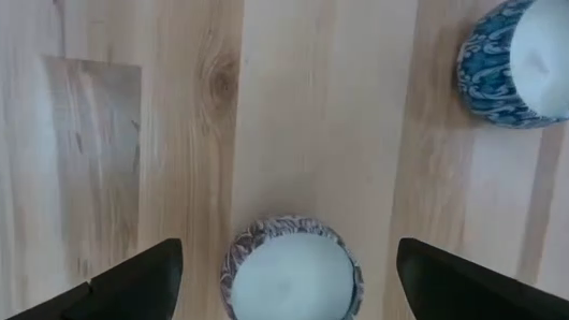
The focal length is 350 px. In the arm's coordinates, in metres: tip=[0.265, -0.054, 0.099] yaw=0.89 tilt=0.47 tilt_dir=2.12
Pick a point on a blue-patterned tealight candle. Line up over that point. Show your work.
Blue-patterned tealight candle: at (551, 59)
Going straight down, the gripper lands at: (273, 250)
Error right in the image ≈ 0.127 m
Error up in the image ≈ 0.085 m
Image right, in the arm's axes = (cos(yaw), sin(yaw)) = (cos(0.89), sin(0.89)) = (0.629, 0.777)
Image up, in the arm's axes = (-sin(yaw), cos(yaw)) = (-0.777, 0.629)
Move = error right · image right + error up · image up = 0.127 · (0.629, 0.777) + 0.085 · (-0.777, 0.629) = (0.014, 0.152) m
Target = tip + move = (0.265, -0.054) + (0.014, 0.152) = (0.279, 0.098) m
Distance to move = √(0.014² + 0.152²) = 0.153 m
Already lined up (within 0.02 m)? 0.153 ≥ 0.02, so no
